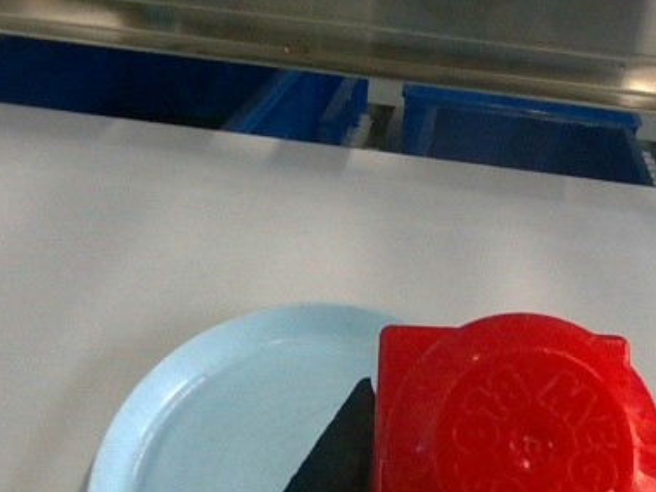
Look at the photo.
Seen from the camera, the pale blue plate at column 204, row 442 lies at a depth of 33.4 cm.
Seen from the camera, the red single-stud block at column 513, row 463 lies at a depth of 6.5 cm.
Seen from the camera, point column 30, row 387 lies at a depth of 36.7 cm.
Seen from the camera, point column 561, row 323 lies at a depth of 7.4 cm.
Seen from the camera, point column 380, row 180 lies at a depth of 49.7 cm.
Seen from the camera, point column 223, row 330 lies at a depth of 36.3 cm.
